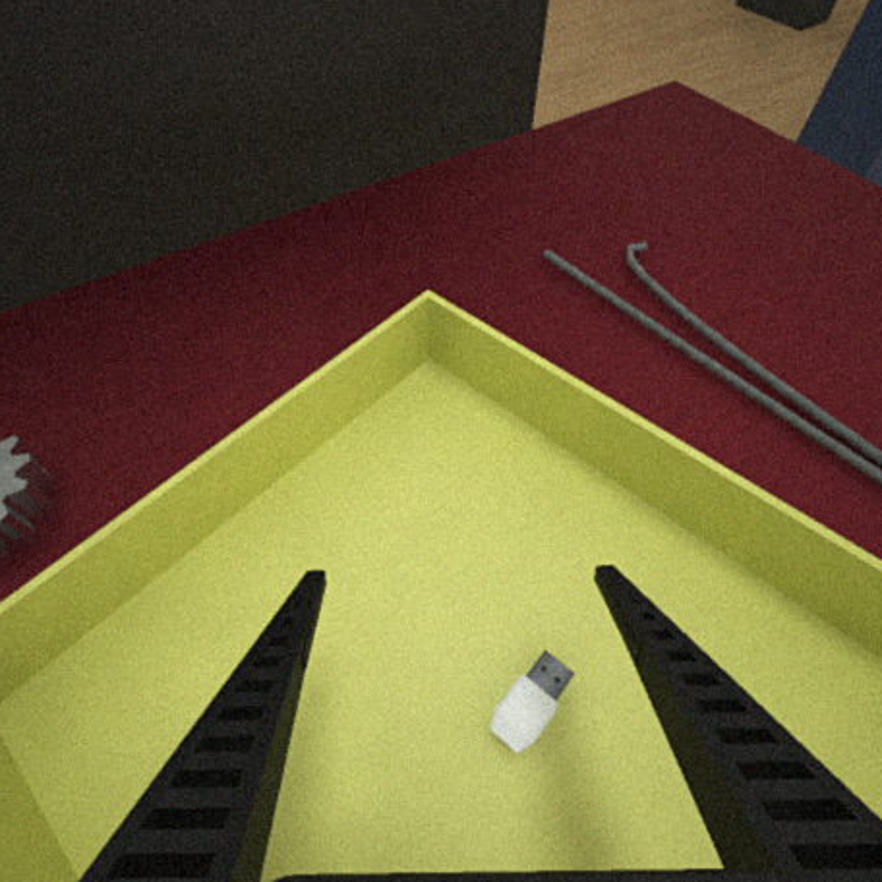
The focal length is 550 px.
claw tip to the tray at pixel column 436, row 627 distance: 67mm
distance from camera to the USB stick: 178mm
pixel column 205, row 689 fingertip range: 111mm
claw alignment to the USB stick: 26mm right, 59mm down
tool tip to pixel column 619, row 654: 88mm
